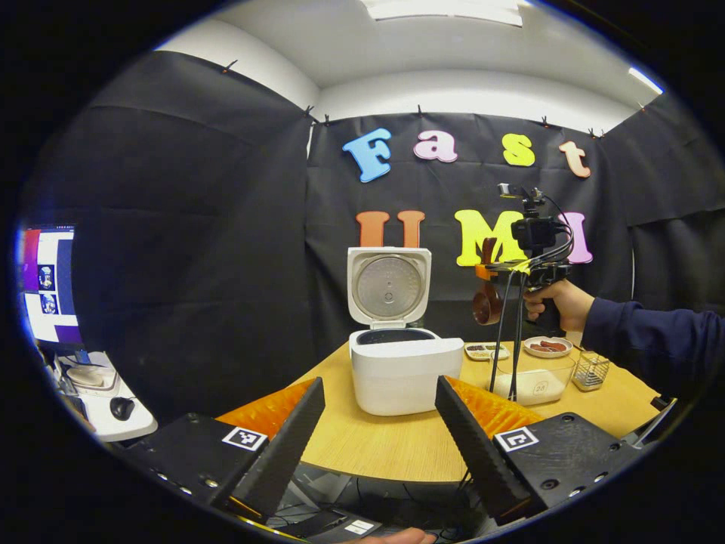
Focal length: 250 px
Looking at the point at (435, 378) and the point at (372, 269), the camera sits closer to the point at (435, 378).
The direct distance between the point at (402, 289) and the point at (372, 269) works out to 0.107 m.
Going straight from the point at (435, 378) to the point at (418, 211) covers 0.848 m.
